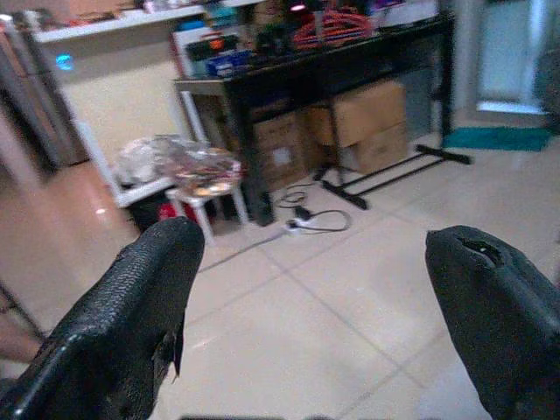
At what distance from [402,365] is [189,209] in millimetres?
1127

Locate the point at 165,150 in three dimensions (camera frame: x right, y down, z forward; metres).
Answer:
(-0.514, -0.255, 1.538)

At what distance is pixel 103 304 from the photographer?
0.062 metres

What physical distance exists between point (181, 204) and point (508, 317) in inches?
64.96

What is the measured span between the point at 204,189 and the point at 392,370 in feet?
3.166

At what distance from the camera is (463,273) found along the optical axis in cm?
8.1

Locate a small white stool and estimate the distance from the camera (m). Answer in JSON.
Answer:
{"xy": [197, 192], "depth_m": 1.478}

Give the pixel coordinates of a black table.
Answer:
(333, 70)

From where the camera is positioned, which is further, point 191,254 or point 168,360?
point 191,254

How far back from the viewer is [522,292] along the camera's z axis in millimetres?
67

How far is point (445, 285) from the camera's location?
91 millimetres

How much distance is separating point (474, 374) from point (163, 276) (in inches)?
2.86

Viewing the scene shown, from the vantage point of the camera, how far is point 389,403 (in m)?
0.853

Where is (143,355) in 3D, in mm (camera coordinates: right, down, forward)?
(-26, 27, 66)

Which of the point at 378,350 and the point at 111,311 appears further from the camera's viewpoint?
the point at 378,350

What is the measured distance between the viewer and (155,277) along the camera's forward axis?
6.9 cm

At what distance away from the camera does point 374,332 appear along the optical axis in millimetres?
1024

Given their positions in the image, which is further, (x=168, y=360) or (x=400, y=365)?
(x=400, y=365)

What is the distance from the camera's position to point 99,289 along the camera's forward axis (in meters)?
0.066
